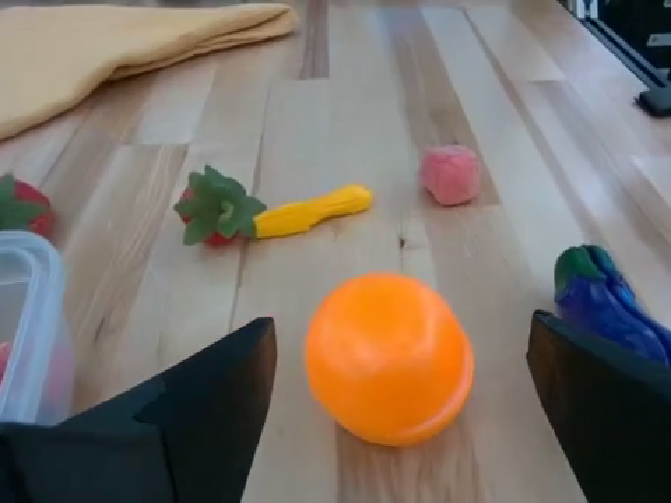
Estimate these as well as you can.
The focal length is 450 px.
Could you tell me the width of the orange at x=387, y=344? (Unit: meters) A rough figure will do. 0.05 meters.
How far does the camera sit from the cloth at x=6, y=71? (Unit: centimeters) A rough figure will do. 33 centimeters.
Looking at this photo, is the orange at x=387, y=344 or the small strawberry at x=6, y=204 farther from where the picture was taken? The small strawberry.
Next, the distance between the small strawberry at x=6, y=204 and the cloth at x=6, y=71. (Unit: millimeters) 190 millimeters.
